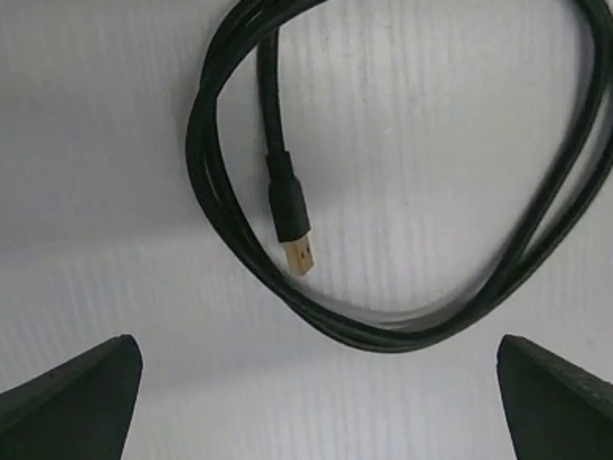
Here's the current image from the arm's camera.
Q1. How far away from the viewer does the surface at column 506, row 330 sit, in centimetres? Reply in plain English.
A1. The distance from the camera to the surface at column 506, row 330 comes out to 23.3 cm.

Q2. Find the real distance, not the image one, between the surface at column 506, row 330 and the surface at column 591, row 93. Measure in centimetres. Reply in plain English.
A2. The segment joining the surface at column 506, row 330 and the surface at column 591, row 93 has a length of 9.0 cm.

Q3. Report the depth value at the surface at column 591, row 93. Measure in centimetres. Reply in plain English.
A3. The surface at column 591, row 93 lies at roughly 20.5 cm from the camera.

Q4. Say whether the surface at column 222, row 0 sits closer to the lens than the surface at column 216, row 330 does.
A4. Yes.

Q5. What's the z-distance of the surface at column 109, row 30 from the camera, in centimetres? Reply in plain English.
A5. The distance from the camera to the surface at column 109, row 30 is 17.7 cm.

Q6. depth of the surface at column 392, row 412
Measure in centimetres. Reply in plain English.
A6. Relative to the camera, the surface at column 392, row 412 sits at a depth of 23.6 cm.

